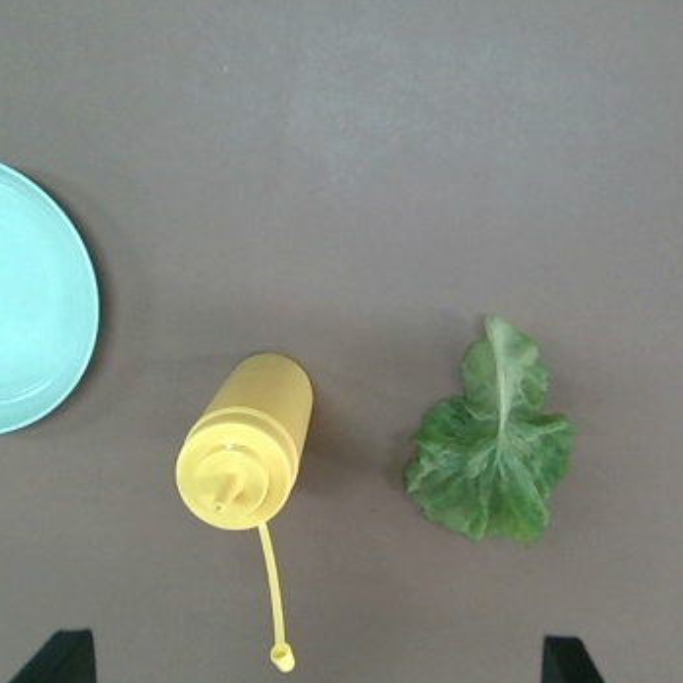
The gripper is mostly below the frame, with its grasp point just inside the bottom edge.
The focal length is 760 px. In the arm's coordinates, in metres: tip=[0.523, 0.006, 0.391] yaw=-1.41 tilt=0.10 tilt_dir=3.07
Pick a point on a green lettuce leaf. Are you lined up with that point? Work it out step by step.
Green lettuce leaf: at (489, 442)
Going straight down, the gripper lands at: (367, 344)
Offset right in the picture ≈ 0.088 m
Offset up in the picture ≈ -0.069 m
Picture right, in the arm's axes = (cos(yaw), sin(yaw)) = (cos(-1.41), sin(-1.41)) = (0.160, -0.987)
Picture up, in the arm's axes = (-sin(yaw), cos(yaw)) = (0.987, 0.160)
Move = offset right × picture right + offset up × picture up = 0.088 × (0.160, -0.987) + (-0.069) × (0.987, 0.160) = (-0.054, -0.098) m
Goal = tip + move = (0.523, 0.006) + (-0.054, -0.098) = (0.469, -0.092) m
Distance to move = √((-0.054)² + (-0.098)²) = 0.112 m
Lined up (within 0.02 m)? 0.112 ≥ 0.02, so no
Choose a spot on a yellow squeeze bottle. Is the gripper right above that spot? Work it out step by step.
Yellow squeeze bottle: at (244, 438)
Going straight down, the gripper lands at: (367, 344)
Offset right in the picture ≈ -0.060 m
Offset up in the picture ≈ -0.022 m
Picture right, in the arm's axes = (cos(yaw), sin(yaw)) = (cos(-1.41), sin(-1.41)) = (0.160, -0.987)
Picture up, in the arm's axes = (-sin(yaw), cos(yaw)) = (0.987, 0.160)
Move = offset right × picture right + offset up × picture up = -0.060 × (0.160, -0.987) + (-0.022) × (0.987, 0.160) = (-0.031, 0.056) m
Goal = tip + move = (0.523, 0.006) + (-0.031, 0.056) = (0.492, 0.062) m
Distance to move = √((-0.031)² + 0.056²) = 0.064 m
Lined up (within 0.02 m)? 0.064 ≥ 0.02, so no
